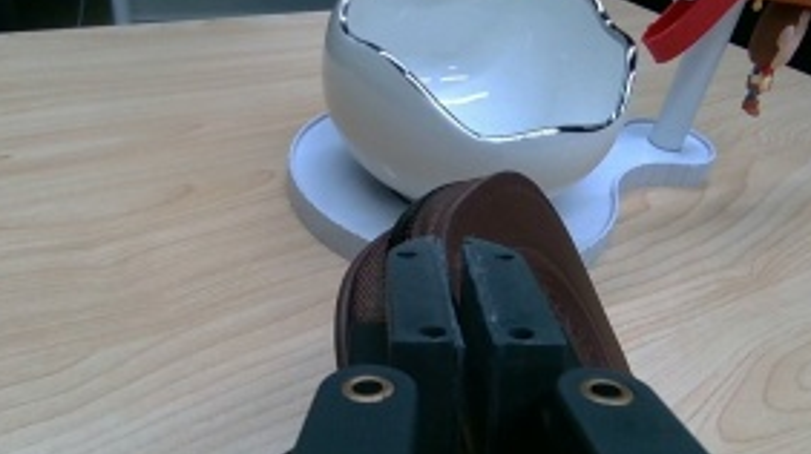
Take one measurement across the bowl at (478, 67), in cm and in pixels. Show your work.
Actual size ≈ 13.4 cm
Edge pixels: (323, 64), (634, 64)
Size in pixels = 634 - 323 = 311 px
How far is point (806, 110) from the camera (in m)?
0.487
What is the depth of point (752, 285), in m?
0.294
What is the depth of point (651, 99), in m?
0.471
